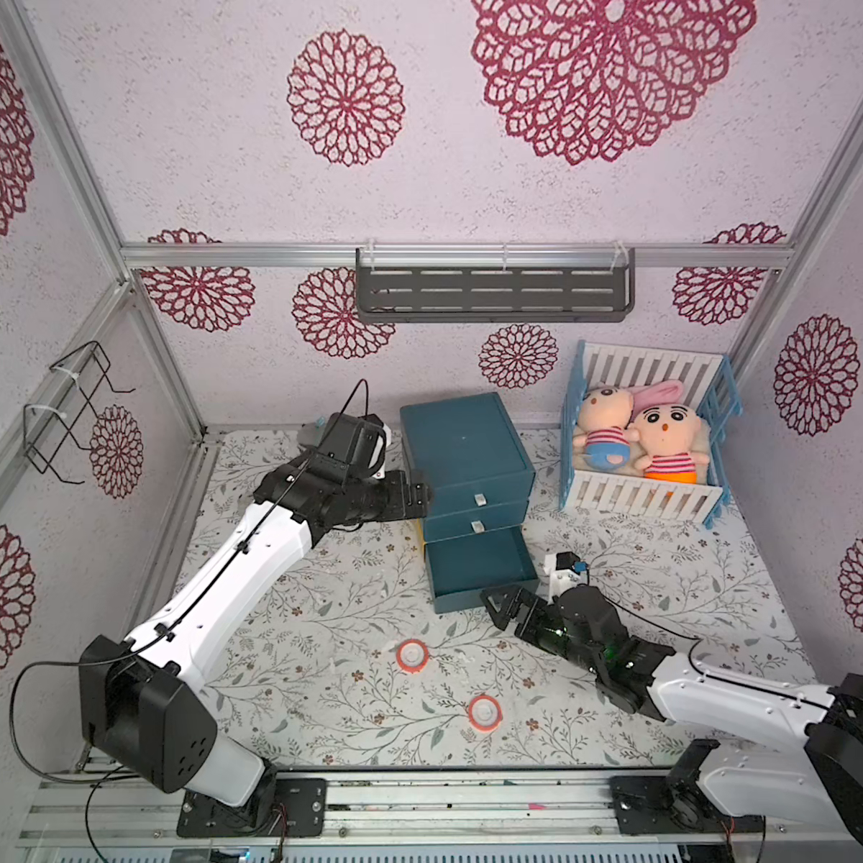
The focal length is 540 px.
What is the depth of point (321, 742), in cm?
81.6
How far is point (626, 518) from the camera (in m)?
1.09
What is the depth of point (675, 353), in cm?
110.2
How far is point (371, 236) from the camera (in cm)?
93.4
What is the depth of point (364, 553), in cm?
103.4
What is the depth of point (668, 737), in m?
0.82
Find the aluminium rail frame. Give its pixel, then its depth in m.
(512, 818), 0.749 m
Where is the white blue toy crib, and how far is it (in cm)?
(644, 431), 104.3 cm
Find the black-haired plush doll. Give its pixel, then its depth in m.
(664, 428), 1.025 m
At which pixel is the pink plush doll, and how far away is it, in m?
(605, 414), 1.074 m
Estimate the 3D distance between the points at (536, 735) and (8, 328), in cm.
94.7
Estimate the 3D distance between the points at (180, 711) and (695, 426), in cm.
98.3
